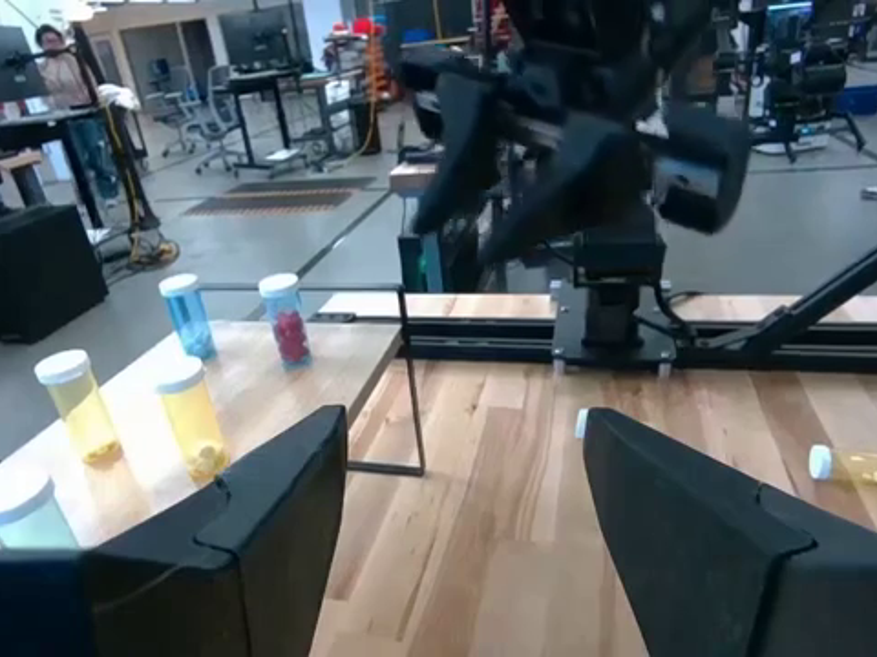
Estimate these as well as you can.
> Robot, is the white cap at pixel (61,367) under 44cm from your finger tips? Return a boolean.
True
